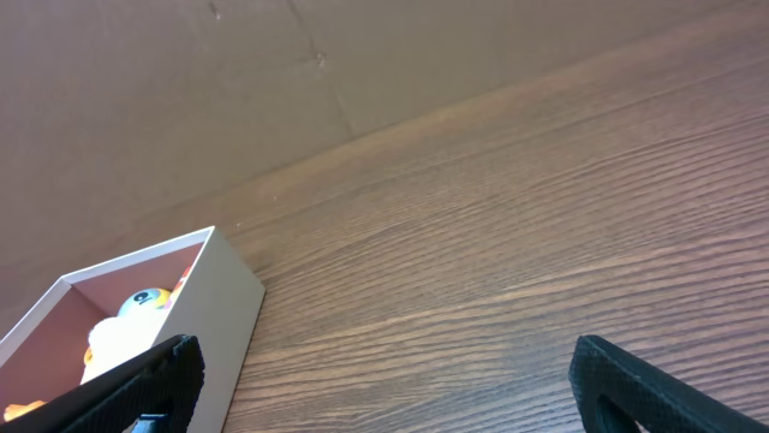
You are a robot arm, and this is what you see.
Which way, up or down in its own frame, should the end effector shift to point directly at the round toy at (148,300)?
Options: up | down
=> down
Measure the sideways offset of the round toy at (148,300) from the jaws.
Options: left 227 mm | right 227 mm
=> left 227 mm
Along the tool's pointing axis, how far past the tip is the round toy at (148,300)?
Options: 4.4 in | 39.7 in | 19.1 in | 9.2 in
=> 9.2 in
